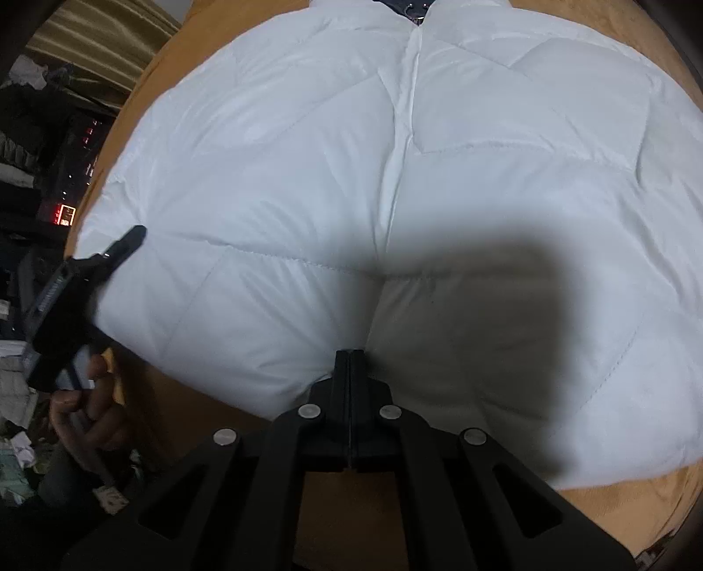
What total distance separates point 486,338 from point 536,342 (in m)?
0.023

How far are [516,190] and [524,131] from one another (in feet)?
0.143

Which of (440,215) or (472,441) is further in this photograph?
(440,215)

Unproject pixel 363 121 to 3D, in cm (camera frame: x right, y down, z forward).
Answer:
(1.0, -10.6, 14.5)

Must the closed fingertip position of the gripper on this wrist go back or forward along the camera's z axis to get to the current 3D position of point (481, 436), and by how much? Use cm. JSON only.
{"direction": "back", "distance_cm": 6.7}

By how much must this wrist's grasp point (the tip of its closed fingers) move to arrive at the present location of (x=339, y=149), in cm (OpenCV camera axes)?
(-0.6, -12.0, 1.6)

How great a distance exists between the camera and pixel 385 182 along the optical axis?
13.5 cm

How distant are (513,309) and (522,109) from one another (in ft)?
0.412

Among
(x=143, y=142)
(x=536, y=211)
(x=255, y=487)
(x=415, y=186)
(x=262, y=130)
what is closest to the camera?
(x=255, y=487)

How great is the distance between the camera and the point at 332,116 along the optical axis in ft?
0.497

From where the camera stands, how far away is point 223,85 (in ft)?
0.659

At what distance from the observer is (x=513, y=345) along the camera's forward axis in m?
0.096

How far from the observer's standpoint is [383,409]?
0.250 feet

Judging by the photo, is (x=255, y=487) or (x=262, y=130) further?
(x=262, y=130)

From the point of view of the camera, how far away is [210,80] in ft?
0.701

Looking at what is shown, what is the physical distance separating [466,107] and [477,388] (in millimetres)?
159

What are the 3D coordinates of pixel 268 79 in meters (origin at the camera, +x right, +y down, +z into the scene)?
(-0.071, -0.189, 0.181)

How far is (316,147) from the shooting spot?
15.0 cm

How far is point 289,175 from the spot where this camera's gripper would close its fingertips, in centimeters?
11.4

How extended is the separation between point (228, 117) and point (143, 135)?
17.0 centimetres

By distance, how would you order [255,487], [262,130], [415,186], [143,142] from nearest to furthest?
[255,487] → [415,186] → [262,130] → [143,142]

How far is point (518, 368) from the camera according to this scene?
0.093 metres

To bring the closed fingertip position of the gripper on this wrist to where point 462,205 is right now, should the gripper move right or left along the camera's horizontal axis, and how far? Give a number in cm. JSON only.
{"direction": "right", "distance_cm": 5.4}

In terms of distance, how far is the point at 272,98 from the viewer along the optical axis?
0.565ft

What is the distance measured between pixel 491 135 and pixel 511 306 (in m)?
0.098

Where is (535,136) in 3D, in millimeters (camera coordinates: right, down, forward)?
(106, -86, 106)

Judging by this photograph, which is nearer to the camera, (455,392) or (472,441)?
(472,441)
